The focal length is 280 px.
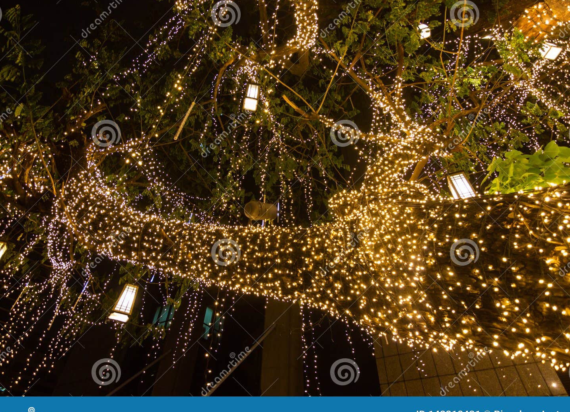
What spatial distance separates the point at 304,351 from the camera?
4.52 m

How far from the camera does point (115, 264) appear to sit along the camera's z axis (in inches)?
198

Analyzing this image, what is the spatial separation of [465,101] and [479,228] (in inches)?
93.5

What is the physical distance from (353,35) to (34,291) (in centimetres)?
465

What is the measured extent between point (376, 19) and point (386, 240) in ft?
8.17

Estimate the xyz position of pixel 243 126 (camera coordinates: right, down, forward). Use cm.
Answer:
(-56, -108, 385)

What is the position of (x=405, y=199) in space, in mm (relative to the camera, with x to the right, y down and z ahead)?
(795, -47, 1877)

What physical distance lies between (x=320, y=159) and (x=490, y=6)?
2410 mm

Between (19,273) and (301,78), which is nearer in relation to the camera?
(301,78)

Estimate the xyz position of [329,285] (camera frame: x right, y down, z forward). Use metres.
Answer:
(0.30, 0.53, 1.92)

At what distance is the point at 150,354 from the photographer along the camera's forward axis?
25.8 ft

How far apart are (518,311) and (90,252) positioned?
3.98 m

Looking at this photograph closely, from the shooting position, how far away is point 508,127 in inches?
150

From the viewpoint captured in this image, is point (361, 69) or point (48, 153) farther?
point (361, 69)

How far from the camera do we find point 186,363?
6529mm

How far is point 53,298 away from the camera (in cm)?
601

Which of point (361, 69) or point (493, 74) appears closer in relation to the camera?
point (493, 74)

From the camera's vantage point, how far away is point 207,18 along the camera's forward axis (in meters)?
2.96

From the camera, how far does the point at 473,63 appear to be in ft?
10.3

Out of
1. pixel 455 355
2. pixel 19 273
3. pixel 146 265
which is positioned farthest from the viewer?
pixel 19 273

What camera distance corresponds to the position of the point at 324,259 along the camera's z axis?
1.97 metres

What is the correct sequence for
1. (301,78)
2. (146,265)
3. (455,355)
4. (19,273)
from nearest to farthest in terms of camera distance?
(146,265) → (455,355) → (301,78) → (19,273)

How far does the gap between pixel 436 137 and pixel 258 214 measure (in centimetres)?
172
